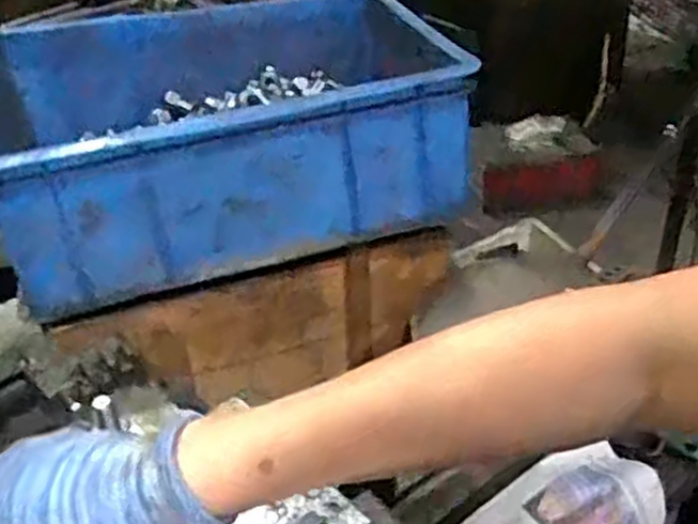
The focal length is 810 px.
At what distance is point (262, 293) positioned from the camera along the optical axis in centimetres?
73.0

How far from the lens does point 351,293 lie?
763 mm

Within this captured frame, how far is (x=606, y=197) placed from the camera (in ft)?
8.172

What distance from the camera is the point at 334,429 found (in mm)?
355

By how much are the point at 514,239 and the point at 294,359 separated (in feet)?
1.067

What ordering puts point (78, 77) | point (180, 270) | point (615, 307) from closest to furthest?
point (615, 307) < point (180, 270) < point (78, 77)

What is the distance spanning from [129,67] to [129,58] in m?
0.010

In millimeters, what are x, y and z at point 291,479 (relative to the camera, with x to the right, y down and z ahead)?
(-24, 93, 355)

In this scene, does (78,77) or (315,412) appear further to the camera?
(78,77)

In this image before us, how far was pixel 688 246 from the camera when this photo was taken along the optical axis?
2195mm

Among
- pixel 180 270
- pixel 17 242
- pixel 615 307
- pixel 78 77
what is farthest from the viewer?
pixel 78 77

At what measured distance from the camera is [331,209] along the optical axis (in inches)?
27.78

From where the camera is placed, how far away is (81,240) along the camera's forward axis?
2.142ft

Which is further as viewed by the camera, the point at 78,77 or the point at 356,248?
the point at 78,77

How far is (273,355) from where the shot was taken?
2.555 feet

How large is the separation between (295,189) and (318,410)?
0.350 meters

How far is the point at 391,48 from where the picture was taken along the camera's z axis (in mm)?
893

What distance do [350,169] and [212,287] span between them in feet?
0.498

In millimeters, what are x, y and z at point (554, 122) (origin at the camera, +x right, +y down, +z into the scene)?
(622, -422, 2395)

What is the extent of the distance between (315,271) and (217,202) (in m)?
0.112

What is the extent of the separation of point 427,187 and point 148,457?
1.313 ft

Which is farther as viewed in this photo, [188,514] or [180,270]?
[180,270]

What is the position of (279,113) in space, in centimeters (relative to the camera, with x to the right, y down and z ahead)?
(-5.2, -11.3, 62.5)
